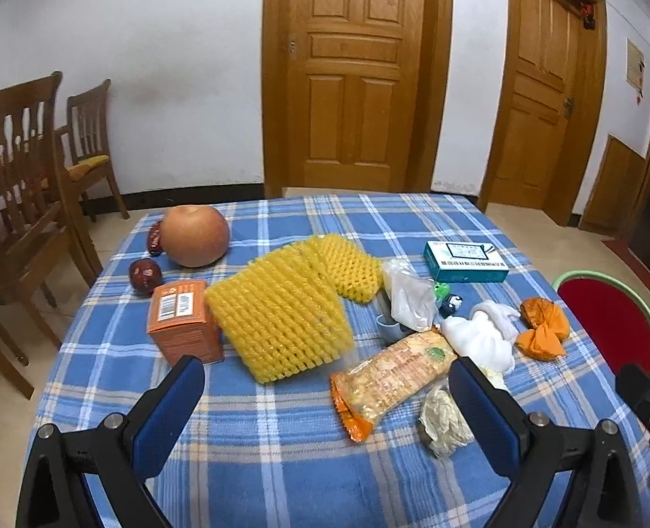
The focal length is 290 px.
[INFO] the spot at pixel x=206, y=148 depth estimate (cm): 137.5
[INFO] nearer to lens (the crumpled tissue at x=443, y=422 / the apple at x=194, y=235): crumpled tissue
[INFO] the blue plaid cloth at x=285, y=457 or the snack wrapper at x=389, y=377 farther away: snack wrapper
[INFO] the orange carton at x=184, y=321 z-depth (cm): 16.9
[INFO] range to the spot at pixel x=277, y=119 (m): 1.429
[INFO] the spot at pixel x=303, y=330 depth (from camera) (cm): 16.8
